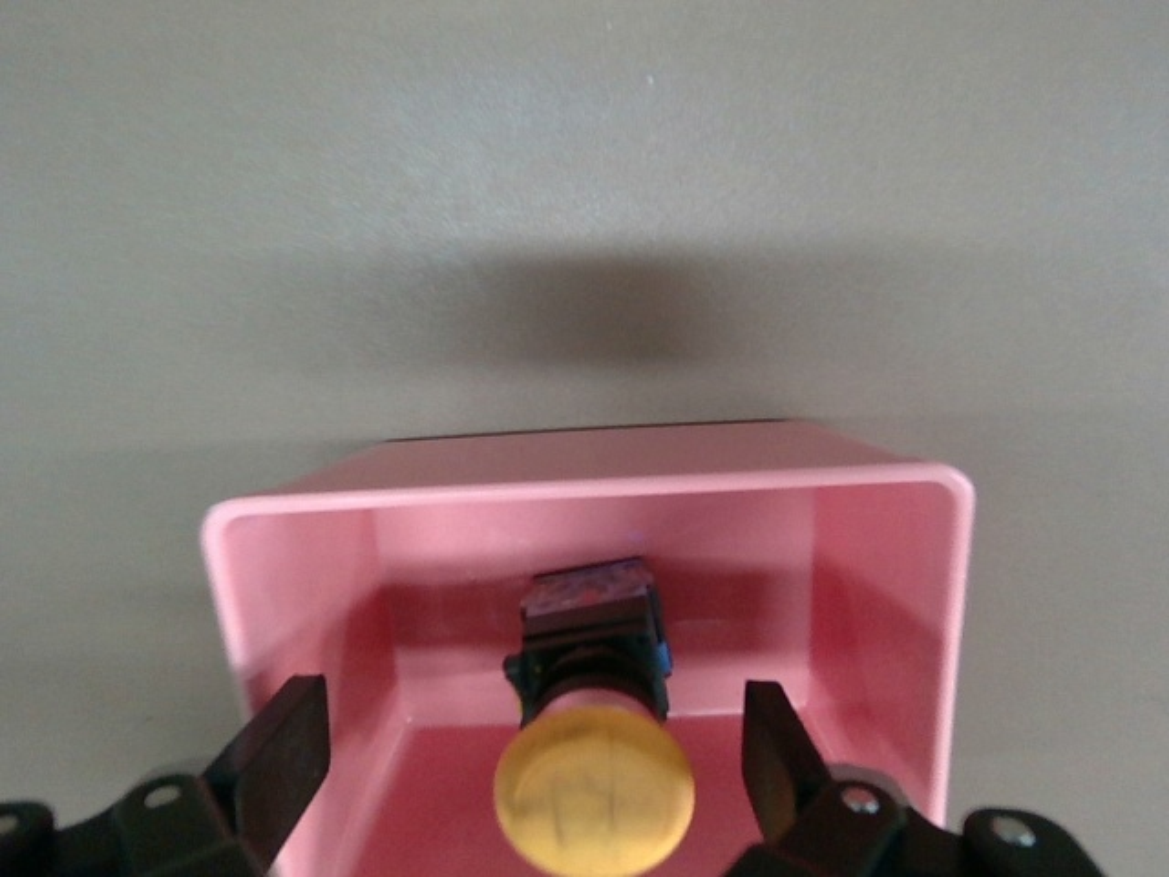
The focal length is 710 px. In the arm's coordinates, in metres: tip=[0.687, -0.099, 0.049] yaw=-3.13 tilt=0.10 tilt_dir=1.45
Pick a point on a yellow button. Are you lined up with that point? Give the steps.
Yellow button: at (594, 790)
Where the gripper would land: (542, 698)
Offset right in the image: about 0.012 m
Offset up in the image: about 0.001 m
Image right, in the arm's axes = (cos(yaw), sin(yaw)) = (cos(-3.13), sin(-3.13)) = (-1.000, -0.012)
Image up, in the arm's axes = (-sin(yaw), cos(yaw)) = (0.012, -1.000)
Move = offset right * image right + offset up * image up = 0.012 * (-1.000, -0.012) + 0.001 * (0.012, -1.000) = (-0.012, -0.001) m
New position = tip + move = (0.687, -0.099) + (-0.012, -0.001) = (0.675, -0.100) m
Distance to move = sqrt((-0.012)^2 + (-0.001)^2) = 0.012 m
Lined up (within 0.02 m)? 0.012 < 0.02, so yes
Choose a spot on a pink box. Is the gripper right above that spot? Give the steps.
Pink box: at (877, 569)
Where the gripper would land: (542, 698)
Offset right in the image: about 0.080 m
Offset up in the image: about 0.026 m
Image right, in the arm's axes = (cos(yaw), sin(yaw)) = (cos(-3.13), sin(-3.13)) = (-1.000, -0.012)
Image up, in the arm's axes = (-sin(yaw), cos(yaw)) = (0.012, -1.000)
Move = offset right * image right + offset up * image up = 0.080 * (-1.000, -0.012) + 0.026 * (0.012, -1.000) = (-0.080, -0.027) m
New position = tip + move = (0.687, -0.099) + (-0.080, -0.027) = (0.607, -0.126) m
Distance to move = sqrt((-0.080)^2 + (-0.027)^2) = 0.084 m
Lined up (within 0.02 m)? 0.084 >= 0.02, so no
